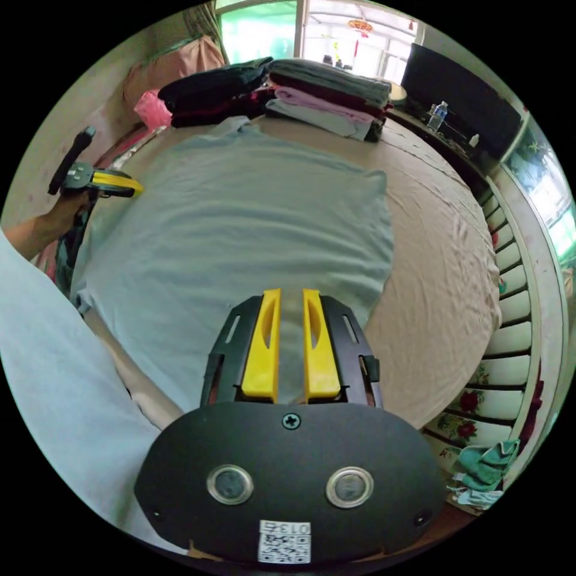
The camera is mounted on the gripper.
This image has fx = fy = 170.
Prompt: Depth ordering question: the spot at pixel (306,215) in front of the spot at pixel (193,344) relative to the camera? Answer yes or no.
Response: No.

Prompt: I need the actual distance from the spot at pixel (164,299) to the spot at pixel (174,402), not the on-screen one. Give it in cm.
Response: 12.6 centimeters

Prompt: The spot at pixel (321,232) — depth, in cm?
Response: Estimated at 20.7 centimeters.

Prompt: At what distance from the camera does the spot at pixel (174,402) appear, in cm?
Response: Somewhere near 14.3 centimeters.

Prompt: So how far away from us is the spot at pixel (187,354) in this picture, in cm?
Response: Close to 15.9 centimeters.

